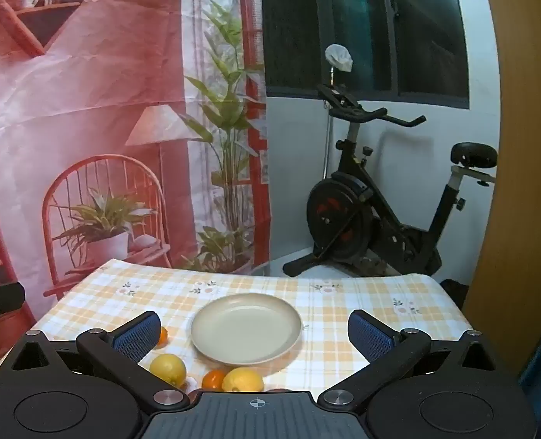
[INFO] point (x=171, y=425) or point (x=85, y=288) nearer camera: Point (x=171, y=425)
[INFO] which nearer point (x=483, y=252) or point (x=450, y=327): Point (x=450, y=327)
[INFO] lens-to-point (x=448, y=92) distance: 1.203 metres
